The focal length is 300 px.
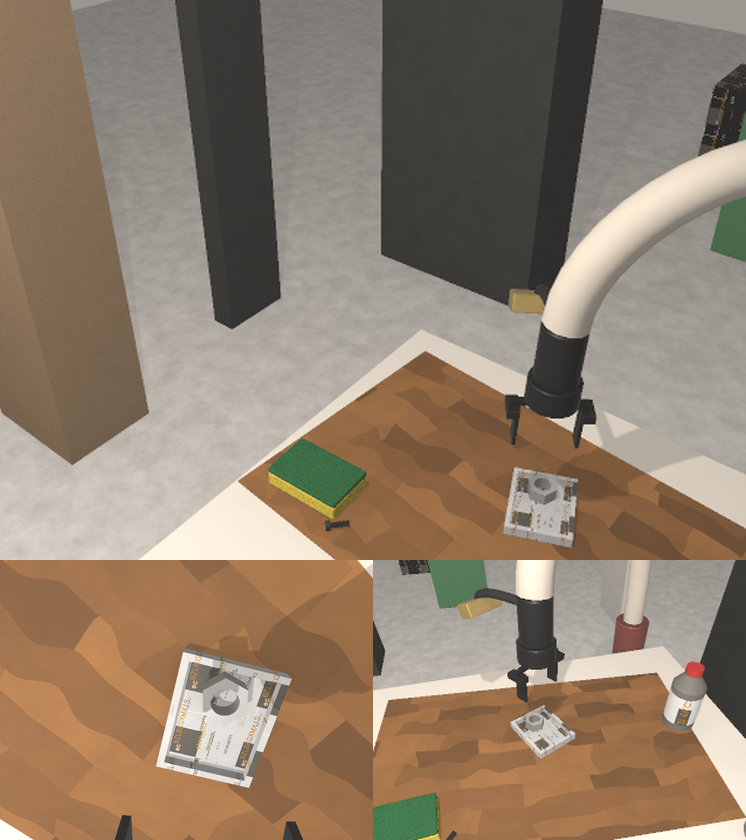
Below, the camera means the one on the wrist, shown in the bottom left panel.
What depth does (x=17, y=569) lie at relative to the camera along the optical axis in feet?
0.684

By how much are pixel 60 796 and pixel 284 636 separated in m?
0.242

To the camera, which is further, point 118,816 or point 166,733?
point 118,816

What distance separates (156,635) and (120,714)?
72 millimetres

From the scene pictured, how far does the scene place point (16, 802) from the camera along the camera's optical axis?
287 millimetres

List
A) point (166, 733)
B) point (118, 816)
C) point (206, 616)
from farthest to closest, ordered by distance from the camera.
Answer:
point (118, 816)
point (166, 733)
point (206, 616)

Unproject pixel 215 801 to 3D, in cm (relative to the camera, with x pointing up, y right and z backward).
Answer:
(-9.2, 2.6, -27.4)

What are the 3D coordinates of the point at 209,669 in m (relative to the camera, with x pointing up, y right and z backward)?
(0.023, 0.017, -0.225)

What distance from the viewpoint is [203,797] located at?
0.273m

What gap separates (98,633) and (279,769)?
0.186 meters

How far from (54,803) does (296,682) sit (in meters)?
0.244

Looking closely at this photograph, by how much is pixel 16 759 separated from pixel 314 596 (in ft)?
0.911

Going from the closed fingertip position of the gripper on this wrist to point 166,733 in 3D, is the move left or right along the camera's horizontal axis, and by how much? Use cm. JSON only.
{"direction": "left", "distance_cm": 2.5}

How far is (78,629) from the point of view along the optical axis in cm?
22.2

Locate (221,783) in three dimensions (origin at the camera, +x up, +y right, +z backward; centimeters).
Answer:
(-7.4, 3.1, -26.6)

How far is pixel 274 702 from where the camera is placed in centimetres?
22.1

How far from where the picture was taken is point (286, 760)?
0.254 meters

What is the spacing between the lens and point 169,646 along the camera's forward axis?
8.77 inches

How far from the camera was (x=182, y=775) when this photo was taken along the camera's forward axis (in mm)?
265

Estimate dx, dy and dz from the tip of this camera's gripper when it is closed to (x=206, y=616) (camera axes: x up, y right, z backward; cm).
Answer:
(12.0, 0.5, -7.8)

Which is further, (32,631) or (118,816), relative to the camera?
(118,816)

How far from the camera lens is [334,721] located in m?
0.238

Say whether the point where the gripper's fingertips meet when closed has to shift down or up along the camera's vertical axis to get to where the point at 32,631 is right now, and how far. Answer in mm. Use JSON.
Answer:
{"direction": "up", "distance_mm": 113}

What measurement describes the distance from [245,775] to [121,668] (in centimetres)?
13.3

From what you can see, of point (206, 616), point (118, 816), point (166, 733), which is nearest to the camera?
point (206, 616)

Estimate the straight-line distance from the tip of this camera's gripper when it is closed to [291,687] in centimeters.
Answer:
13.7
